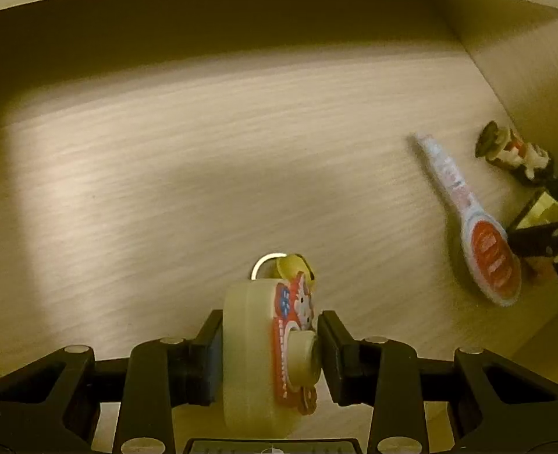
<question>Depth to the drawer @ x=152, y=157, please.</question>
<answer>approximately 19.7cm</answer>
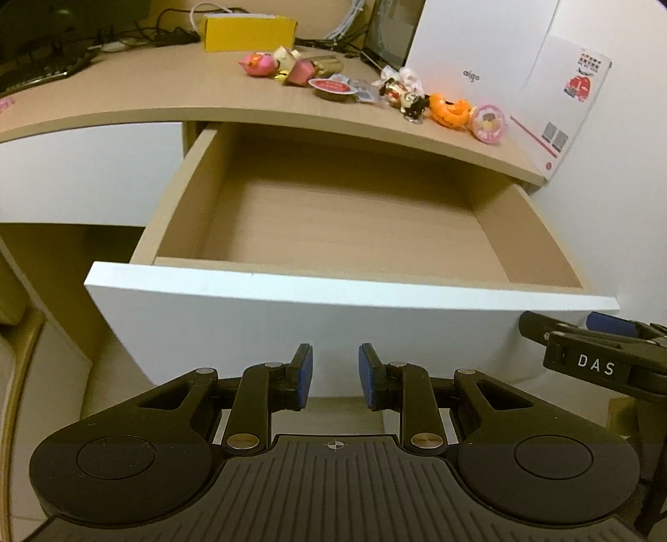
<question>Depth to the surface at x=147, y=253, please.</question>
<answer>approximately 16.9cm</answer>
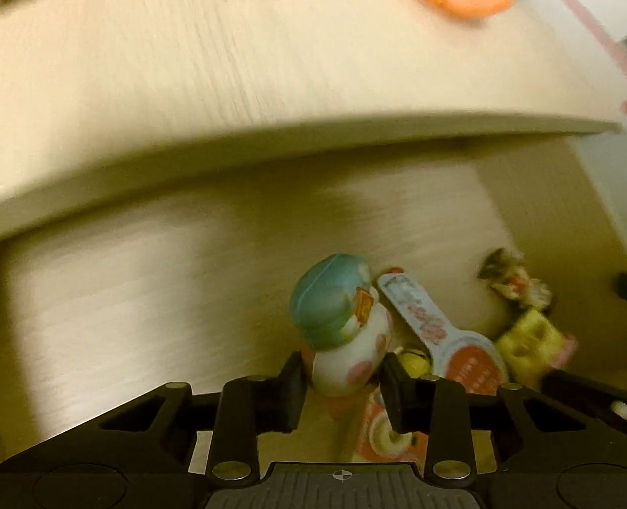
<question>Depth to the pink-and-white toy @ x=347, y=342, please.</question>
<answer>approximately 12.2cm</answer>
